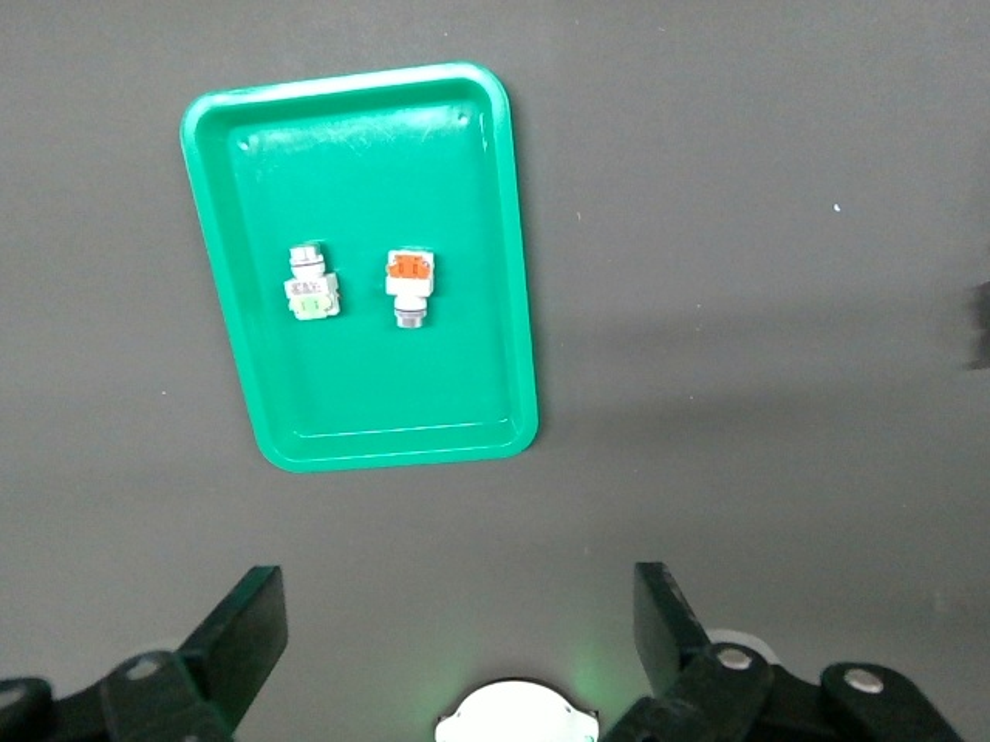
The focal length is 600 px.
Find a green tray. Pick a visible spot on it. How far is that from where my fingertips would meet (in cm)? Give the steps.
Where the fingertips would meet: pixel (462, 604), depth ~ 16.4 cm
Green tray: pixel (365, 166), depth ~ 50.1 cm
Forward = object depth - fingertip depth = 50.1 - 16.4 = 33.7 cm
Right of the fingertips ~ -10.2 cm
Down from the fingertips ~ -24.0 cm
Straight-line distance = sqrt(forward**2 + right**2 + down**2) = sqrt(33.7**2 + (-10.2)**2 + (-24.0)**2) = 42.6 cm
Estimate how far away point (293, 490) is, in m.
0.608
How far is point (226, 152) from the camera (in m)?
0.499
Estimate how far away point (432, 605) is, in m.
0.647
